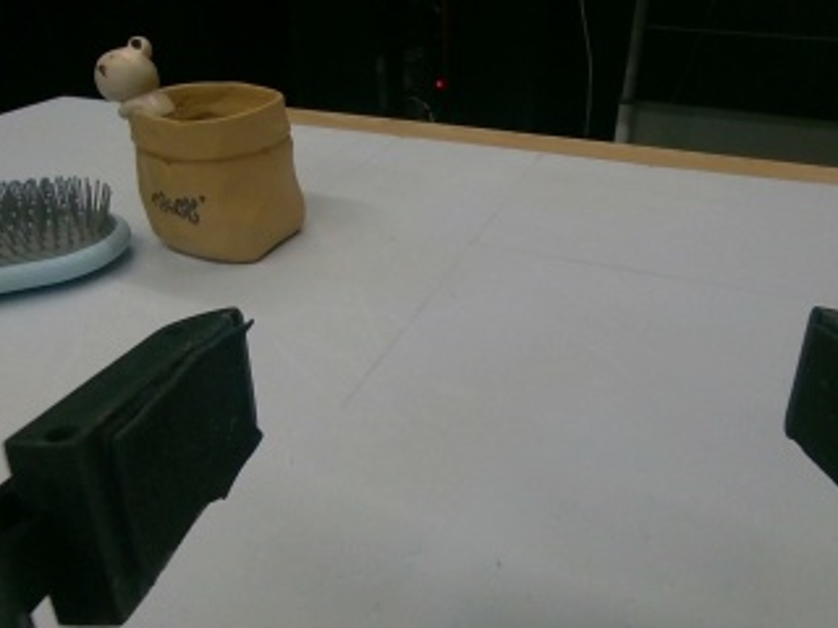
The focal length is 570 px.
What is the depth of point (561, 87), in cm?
165.8
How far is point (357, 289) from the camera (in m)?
0.28
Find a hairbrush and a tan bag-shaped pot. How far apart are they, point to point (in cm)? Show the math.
Hairbrush: at (14, 234), depth ≈ 28.1 cm
Tan bag-shaped pot: at (213, 150), depth ≈ 26.7 cm
Gap across the image ≈ 11.2 cm
Depth gap = 28.1 - 26.7 = 1.4 cm
Total distance = √(gap across the image² + depth gap²) = √(11.2² + 1.4²) = 11.3 cm
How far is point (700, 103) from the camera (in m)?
1.57
